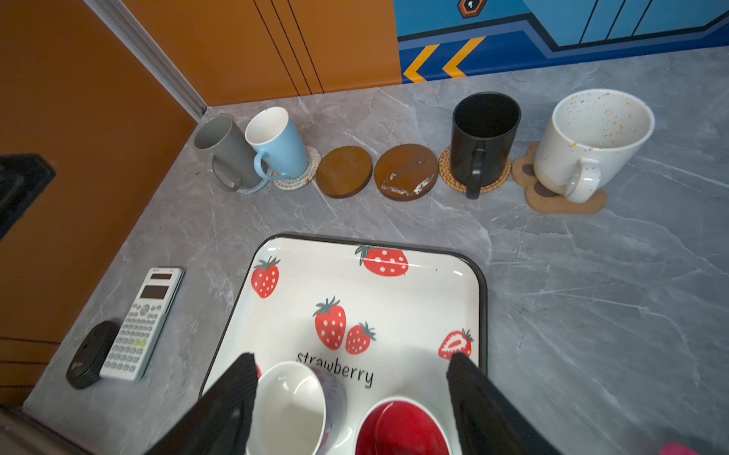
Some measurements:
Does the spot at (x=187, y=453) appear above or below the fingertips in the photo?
below
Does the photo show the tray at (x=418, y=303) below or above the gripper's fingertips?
above
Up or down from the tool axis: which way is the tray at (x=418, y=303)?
down
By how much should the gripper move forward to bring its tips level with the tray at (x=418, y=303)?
0.193 m
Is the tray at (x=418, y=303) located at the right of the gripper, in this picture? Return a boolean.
true
